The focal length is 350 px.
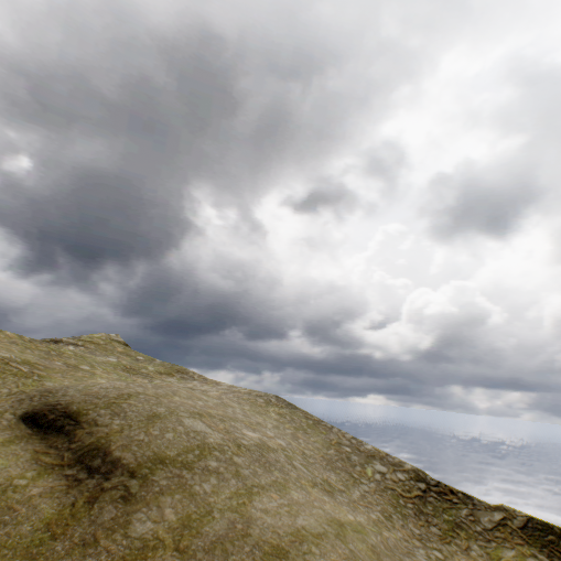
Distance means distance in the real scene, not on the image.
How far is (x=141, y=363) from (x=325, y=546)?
36.5m

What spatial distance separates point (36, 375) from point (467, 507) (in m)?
32.9

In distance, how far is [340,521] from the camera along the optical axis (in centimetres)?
1587

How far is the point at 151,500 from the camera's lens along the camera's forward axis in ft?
39.7

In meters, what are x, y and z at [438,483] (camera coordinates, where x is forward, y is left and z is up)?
(28.18, -12.77, -16.77)

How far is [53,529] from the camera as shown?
10.2m

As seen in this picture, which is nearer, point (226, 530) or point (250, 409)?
point (226, 530)

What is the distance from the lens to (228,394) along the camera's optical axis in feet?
116

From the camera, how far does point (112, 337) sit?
5224cm

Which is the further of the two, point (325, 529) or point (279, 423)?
point (279, 423)

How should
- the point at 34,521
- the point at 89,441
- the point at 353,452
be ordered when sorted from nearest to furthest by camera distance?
1. the point at 34,521
2. the point at 89,441
3. the point at 353,452

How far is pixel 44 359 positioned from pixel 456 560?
33.5 meters

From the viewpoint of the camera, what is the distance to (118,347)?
4754cm

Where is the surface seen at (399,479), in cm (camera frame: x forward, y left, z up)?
(2740, -942, -1613)

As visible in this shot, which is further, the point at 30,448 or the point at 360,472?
the point at 360,472

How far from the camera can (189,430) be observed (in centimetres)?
1752

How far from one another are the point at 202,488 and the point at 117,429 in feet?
17.9

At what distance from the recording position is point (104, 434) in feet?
50.9

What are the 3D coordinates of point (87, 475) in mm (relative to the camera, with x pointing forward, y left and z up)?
(12991, 7691, -7855)

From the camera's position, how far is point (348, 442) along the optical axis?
3107 cm

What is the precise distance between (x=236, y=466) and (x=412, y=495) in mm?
17343

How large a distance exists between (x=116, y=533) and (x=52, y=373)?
1918 cm

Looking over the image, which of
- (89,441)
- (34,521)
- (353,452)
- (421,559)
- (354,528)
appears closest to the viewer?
(34,521)
